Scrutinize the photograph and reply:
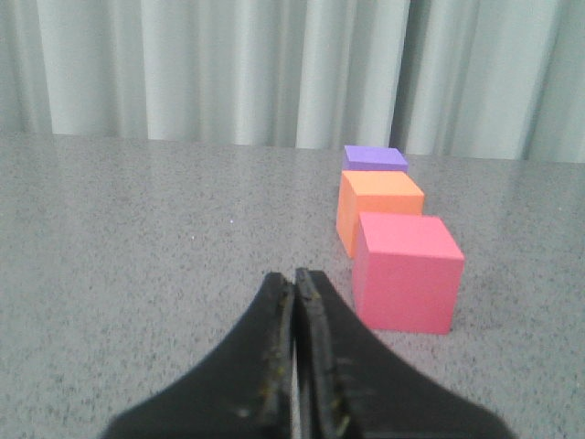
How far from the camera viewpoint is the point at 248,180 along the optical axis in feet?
1.815

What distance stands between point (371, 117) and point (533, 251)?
0.320m

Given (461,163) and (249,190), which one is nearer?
(249,190)

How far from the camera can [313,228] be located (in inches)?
17.49

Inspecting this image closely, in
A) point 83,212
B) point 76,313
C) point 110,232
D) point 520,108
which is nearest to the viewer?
point 76,313

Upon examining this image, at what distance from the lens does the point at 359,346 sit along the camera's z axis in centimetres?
7.6

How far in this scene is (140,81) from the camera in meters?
0.678

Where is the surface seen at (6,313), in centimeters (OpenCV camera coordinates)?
(-18.9, 7.4, 30.0)

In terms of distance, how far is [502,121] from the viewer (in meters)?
0.687

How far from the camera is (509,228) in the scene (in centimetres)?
47.6

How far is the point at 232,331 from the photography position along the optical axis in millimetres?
83

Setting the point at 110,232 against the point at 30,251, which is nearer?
the point at 30,251

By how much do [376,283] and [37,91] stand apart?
2.049ft

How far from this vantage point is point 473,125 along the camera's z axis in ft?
2.303

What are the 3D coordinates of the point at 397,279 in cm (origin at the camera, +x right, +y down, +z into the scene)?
(6.7, 5.1, 29.3)

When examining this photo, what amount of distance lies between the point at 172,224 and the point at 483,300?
280 millimetres

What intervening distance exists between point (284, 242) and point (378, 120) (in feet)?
1.089

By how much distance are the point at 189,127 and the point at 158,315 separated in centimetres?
45.2

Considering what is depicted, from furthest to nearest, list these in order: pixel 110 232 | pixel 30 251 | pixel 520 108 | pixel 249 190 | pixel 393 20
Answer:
pixel 520 108
pixel 393 20
pixel 249 190
pixel 110 232
pixel 30 251

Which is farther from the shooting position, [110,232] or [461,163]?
[461,163]

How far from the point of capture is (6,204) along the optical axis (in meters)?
0.452

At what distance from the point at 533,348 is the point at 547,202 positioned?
11.98 inches

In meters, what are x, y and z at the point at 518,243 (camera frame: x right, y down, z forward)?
(0.220, 0.042, 0.444)
